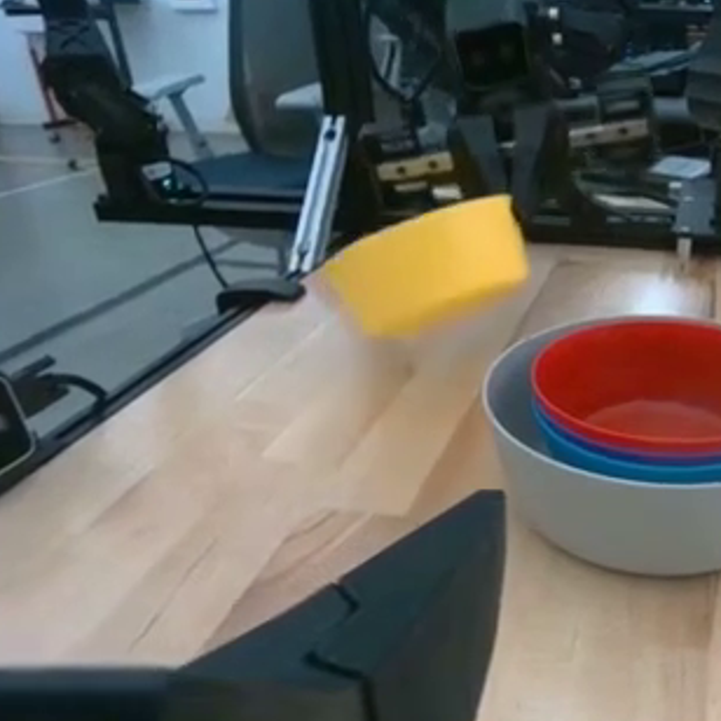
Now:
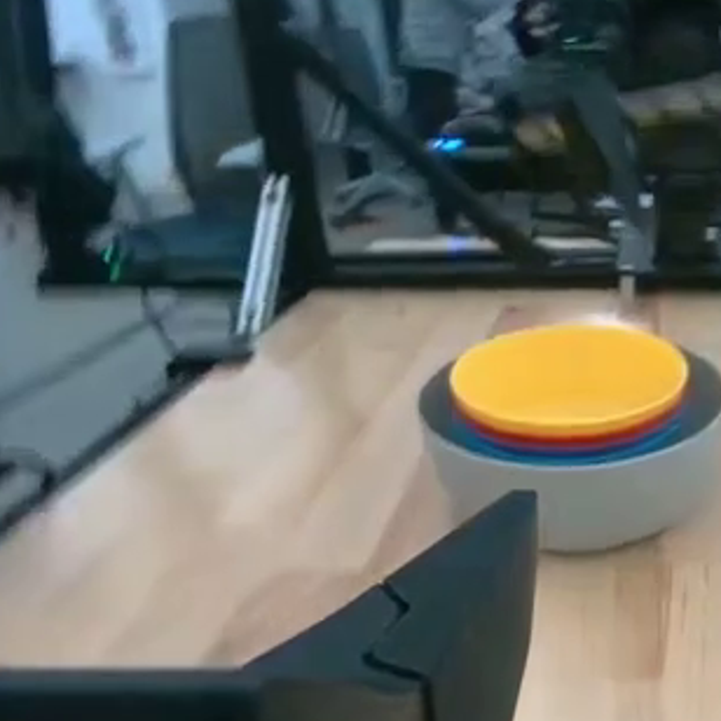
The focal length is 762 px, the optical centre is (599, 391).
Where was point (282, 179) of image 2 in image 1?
[338, 121]
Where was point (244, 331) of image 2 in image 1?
[296, 268]
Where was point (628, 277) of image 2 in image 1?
[685, 239]
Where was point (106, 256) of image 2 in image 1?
[162, 189]
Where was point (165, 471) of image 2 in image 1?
[213, 402]
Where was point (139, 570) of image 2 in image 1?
[184, 497]
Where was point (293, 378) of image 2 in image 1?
[342, 318]
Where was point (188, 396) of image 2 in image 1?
[237, 330]
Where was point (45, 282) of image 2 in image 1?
[102, 210]
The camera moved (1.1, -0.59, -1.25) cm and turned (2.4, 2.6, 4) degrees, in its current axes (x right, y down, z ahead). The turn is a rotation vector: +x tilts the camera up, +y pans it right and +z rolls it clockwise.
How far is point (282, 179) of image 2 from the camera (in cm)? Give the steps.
Same point in image 1: (338, 121)
Lens distortion: small
Corrected for the turn = (338, 121) rotated by (-2.4, -2.6, -4) degrees = (285, 172)
Disparity in y = 172 - 179 = -7 px, too small to triangulate
Depth by eye ≈ 69.3 cm
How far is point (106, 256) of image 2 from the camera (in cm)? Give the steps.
Same point in image 1: (162, 189)
Lens distortion: small
Corrected for the turn = (162, 189) rotated by (-2.4, -2.6, -4) degrees = (107, 250)
Disparity in y = 250 - 256 = -6 px, too small to triangulate
Depth by eye ≈ 75.4 cm
